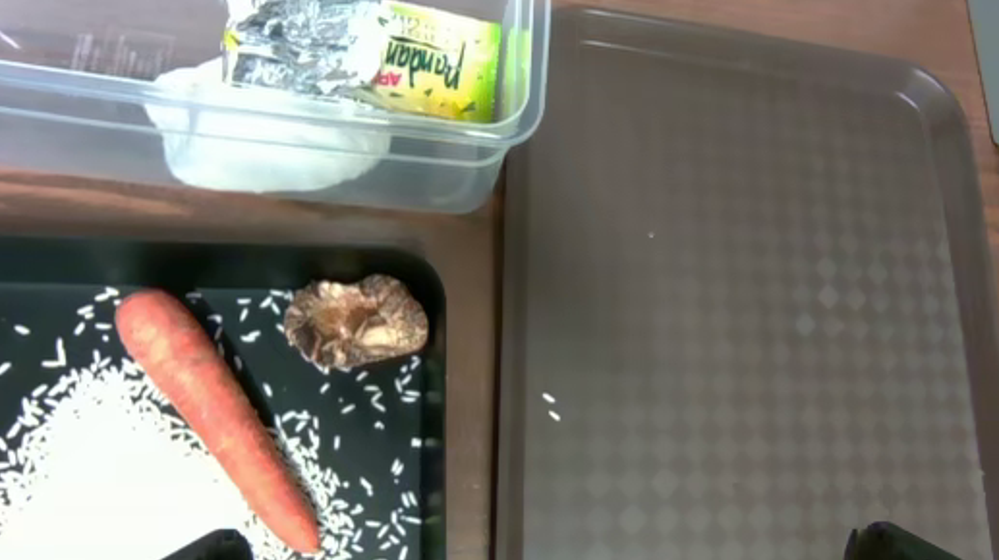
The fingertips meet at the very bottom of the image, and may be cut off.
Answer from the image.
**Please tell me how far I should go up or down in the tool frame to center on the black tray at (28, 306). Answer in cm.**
down 3.8

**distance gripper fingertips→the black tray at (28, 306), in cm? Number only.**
30.1

